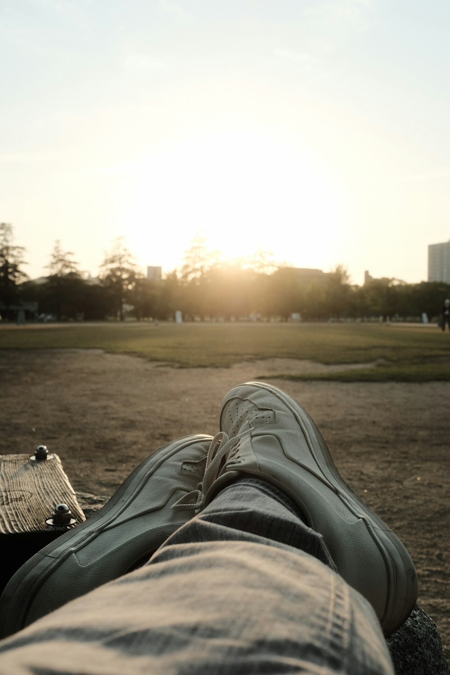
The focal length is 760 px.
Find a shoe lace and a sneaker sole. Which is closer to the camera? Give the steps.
Shoe lace: at (210, 470), depth ≈ 77.9 cm
Sneaker sole: at (358, 509), depth ≈ 70.2 cm
Compare the depths: 70.2 < 77.9
Closer: sneaker sole
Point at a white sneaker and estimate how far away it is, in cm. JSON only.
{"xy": [313, 489], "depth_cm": 68.4}
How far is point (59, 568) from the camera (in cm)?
66.0
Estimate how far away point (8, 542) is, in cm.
73.7
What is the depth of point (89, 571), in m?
0.665
